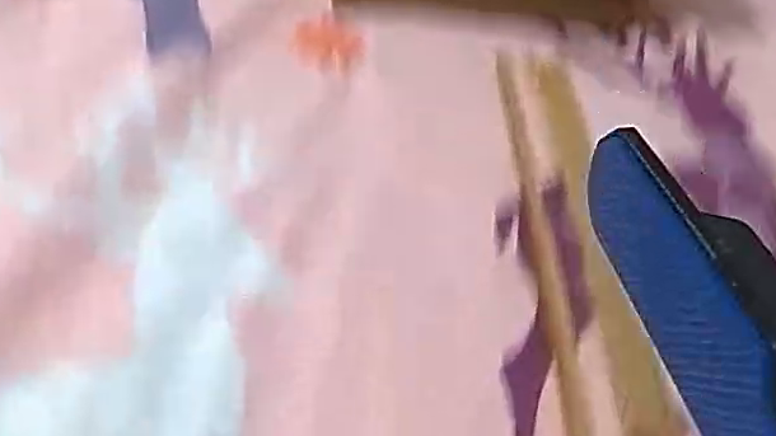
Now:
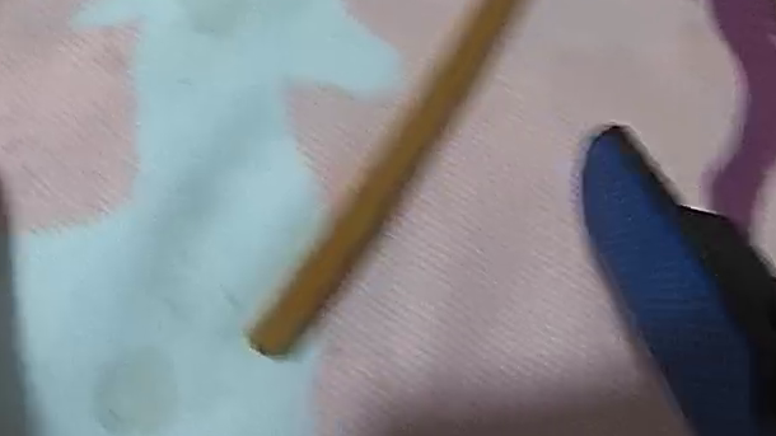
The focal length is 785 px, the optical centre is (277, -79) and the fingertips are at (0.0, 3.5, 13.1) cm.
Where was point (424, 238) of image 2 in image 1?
[310, 392]
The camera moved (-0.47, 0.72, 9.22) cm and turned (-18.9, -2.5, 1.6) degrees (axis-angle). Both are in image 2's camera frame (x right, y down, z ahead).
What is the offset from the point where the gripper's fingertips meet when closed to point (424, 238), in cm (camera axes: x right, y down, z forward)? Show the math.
Same point in image 1: (310, 392)
Lens distortion: too large to triangulate
Depth ≈ 11.8 cm
Right of the camera ≈ 2.4 cm
Down from the camera ≈ 5.1 cm
From the fingertips = (right, down, depth) − fingertips = (2.4, 5.1, 11.8) − (0.0, 3.5, 13.1) = (2.4, 1.6, -1.3) cm
Between the fingers? maybe
